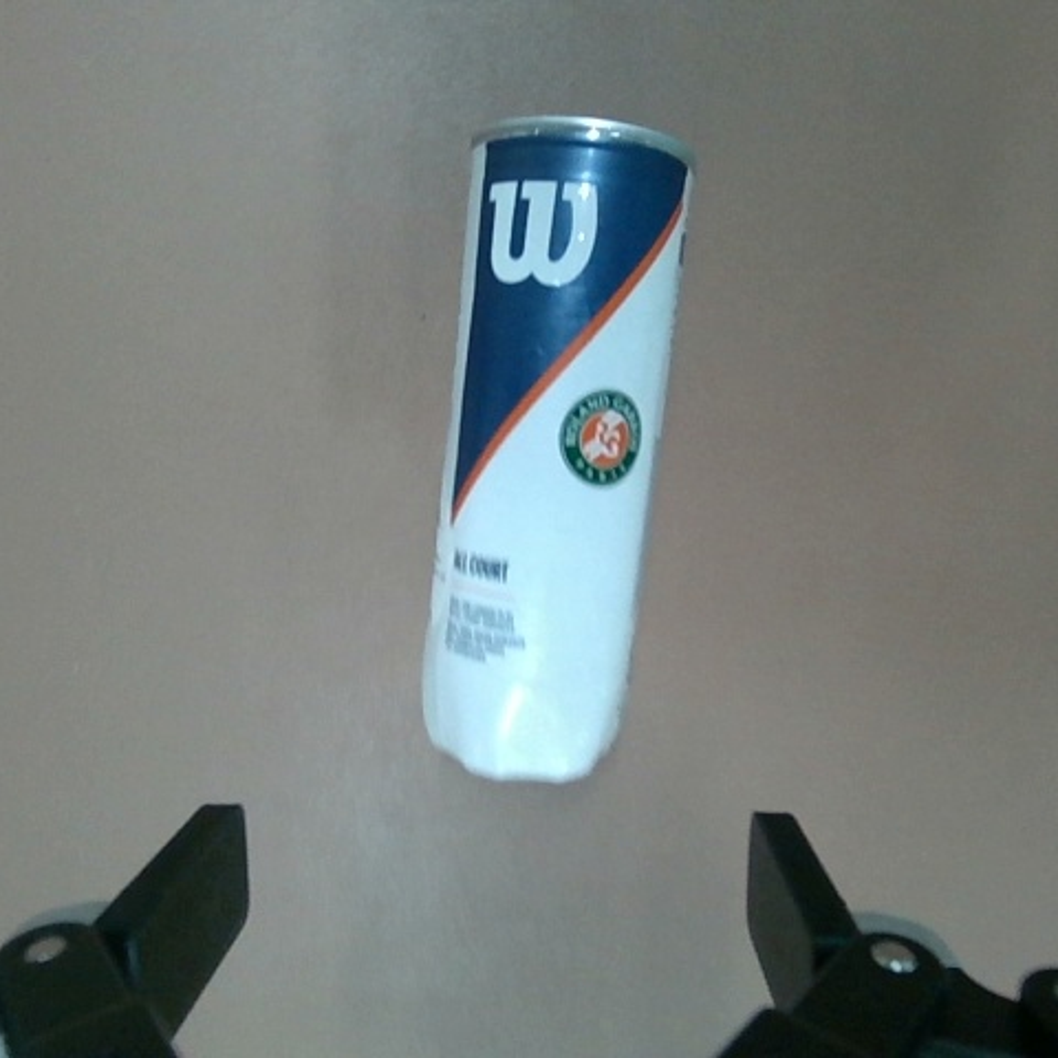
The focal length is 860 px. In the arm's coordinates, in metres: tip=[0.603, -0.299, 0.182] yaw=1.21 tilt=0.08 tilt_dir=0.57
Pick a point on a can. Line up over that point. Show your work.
Can: pixel (578, 199)
Going straight down, the gripper lands at: (497, 677)
Error right in the picture ~ 0.028 m
Error up in the picture ~ 0.149 m
Picture right, in the arm's axes = (cos(yaw), sin(yaw)) = (cos(1.21), sin(1.21)) = (0.353, 0.936)
Picture up, in the arm's axes = (-sin(yaw), cos(yaw)) = (-0.936, 0.353)
Move = error right * picture right + error up * picture up = 0.028 * (0.353, 0.936) + 0.149 * (-0.936, 0.353) = (-0.130, 0.079) m
Target = tip + move = (0.603, -0.299) + (-0.130, 0.079) = (0.473, -0.220) m
Distance to move = sqrt((-0.130)**2 + 0.079**2) = 0.152 m
Lined up already (within 0.02 m)? 0.152 >= 0.02, so no
